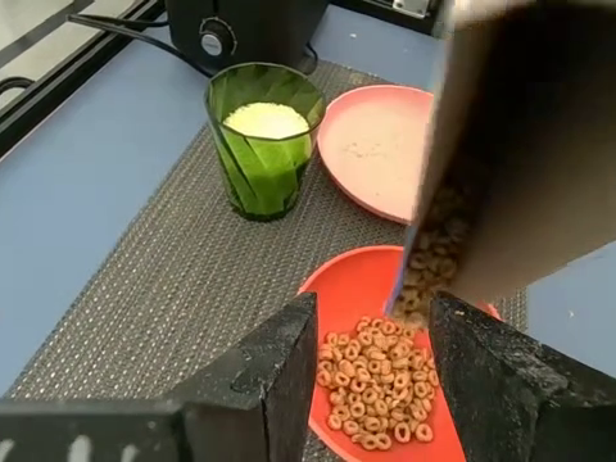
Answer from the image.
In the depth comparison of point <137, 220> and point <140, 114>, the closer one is point <137, 220>.
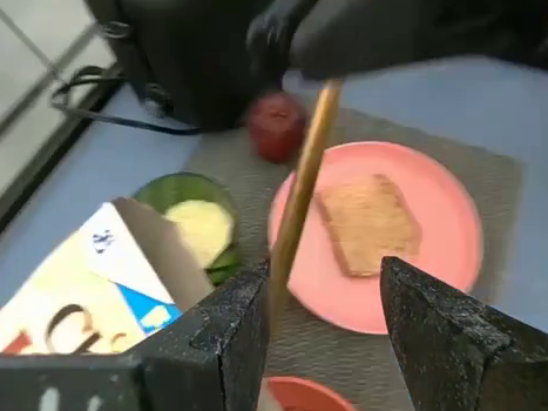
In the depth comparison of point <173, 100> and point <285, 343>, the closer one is point <285, 343>.
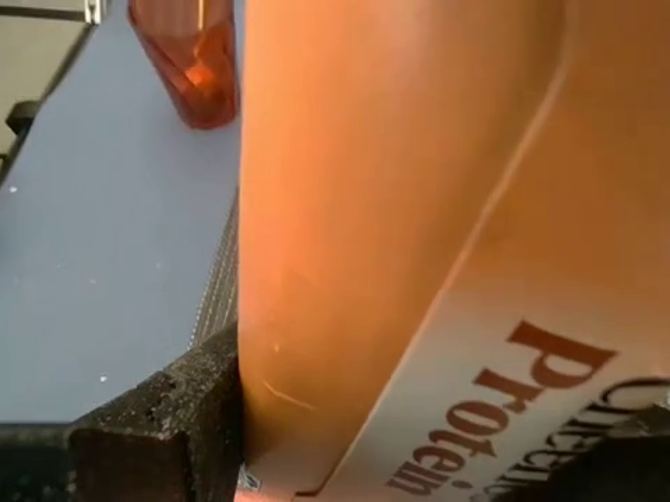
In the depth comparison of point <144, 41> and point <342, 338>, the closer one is point <342, 338>.
